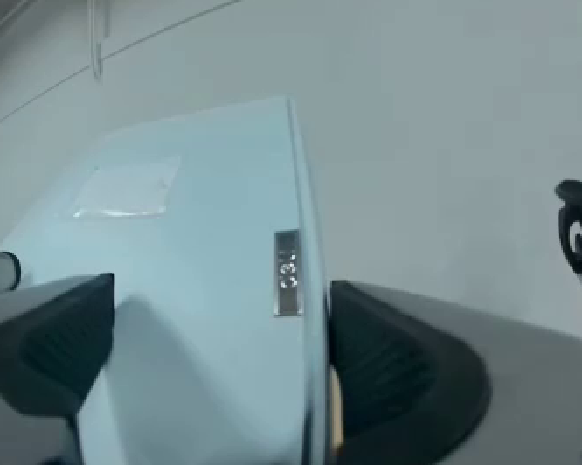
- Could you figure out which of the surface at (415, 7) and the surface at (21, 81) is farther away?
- the surface at (21, 81)
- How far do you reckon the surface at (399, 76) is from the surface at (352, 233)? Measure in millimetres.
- around 571 mm
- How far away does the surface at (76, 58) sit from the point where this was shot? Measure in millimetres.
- around 967 mm
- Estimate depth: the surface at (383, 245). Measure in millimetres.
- around 907 mm
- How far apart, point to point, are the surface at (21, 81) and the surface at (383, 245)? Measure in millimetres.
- around 2450 mm
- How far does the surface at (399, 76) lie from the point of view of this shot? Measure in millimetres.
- around 833 mm
